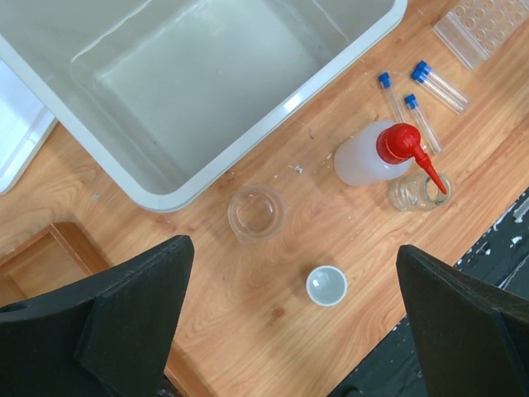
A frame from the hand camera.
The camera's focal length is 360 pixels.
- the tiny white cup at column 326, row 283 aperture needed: 1.8 in.
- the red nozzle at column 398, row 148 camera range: 11.8 in.
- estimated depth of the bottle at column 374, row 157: 13.0 in.
